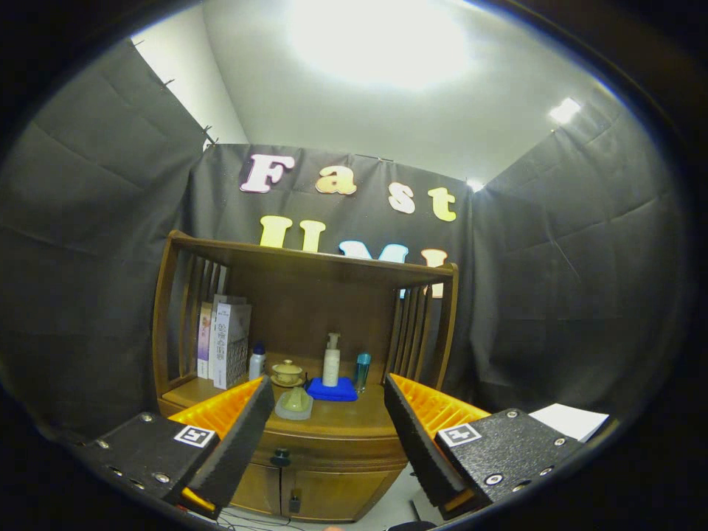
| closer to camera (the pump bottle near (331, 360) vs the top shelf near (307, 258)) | The top shelf. |
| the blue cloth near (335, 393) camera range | 525 millimeters. |
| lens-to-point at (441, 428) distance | 76 millimeters. |
